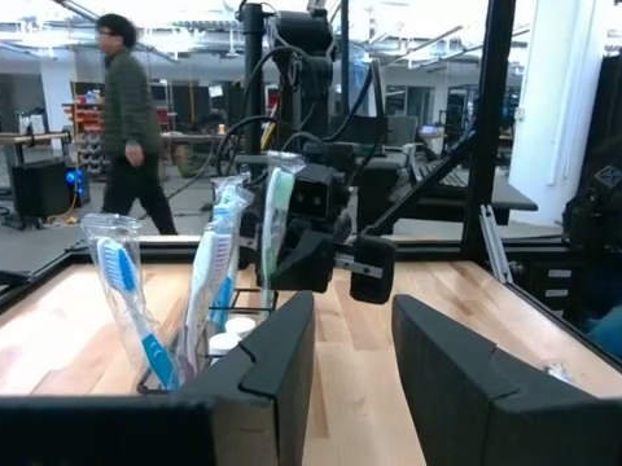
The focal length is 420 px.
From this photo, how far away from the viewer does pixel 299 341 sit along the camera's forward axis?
78mm

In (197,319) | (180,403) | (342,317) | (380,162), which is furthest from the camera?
(380,162)

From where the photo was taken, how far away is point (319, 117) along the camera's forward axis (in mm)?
524

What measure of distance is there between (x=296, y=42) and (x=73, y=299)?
1.550 ft

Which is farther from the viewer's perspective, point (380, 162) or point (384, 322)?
point (380, 162)

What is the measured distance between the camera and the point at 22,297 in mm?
605

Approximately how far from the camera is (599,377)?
423 mm

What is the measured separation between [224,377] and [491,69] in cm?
71.7

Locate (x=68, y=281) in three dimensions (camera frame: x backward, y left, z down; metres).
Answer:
(-0.674, 0.390, 0.078)

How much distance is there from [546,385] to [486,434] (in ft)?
0.037

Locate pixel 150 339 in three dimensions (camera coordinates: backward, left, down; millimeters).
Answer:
(-255, 97, 65)

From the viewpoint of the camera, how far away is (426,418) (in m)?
0.081

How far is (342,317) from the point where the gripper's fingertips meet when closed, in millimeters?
458

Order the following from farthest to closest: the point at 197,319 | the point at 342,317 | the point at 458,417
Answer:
the point at 342,317, the point at 197,319, the point at 458,417

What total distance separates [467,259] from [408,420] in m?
0.455

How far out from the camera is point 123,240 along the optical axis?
22.9cm

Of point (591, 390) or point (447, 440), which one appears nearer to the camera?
point (447, 440)

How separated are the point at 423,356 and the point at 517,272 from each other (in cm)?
77.5

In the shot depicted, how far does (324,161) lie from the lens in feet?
1.493

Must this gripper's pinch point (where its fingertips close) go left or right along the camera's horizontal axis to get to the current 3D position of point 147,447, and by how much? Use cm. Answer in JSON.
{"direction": "left", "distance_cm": 2.6}

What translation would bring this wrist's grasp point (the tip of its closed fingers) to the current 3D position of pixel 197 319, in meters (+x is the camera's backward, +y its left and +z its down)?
(-0.135, 0.077, 0.030)

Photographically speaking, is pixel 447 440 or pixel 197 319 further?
pixel 197 319

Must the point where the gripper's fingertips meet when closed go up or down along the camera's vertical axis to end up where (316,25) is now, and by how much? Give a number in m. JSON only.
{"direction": "up", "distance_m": 0.281}

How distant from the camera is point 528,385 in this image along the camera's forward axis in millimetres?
60

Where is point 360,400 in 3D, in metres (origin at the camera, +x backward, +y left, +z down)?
(-0.396, -0.047, 0.159)

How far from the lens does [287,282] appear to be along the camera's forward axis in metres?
0.368
